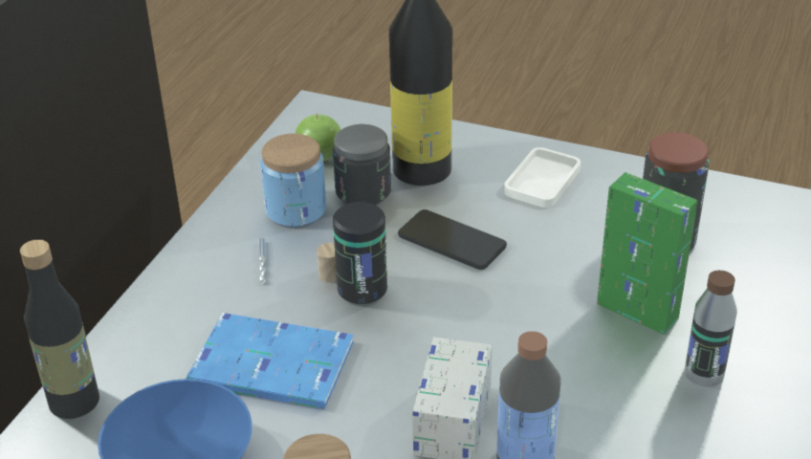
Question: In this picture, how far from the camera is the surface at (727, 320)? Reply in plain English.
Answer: 1.39m from the camera.

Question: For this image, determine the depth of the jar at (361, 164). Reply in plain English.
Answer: 1.70m or so.

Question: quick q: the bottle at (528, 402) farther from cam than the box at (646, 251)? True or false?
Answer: false

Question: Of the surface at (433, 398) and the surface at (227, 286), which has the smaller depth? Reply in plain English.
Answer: The surface at (433, 398) is closer.

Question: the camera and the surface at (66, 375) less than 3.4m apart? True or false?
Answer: true

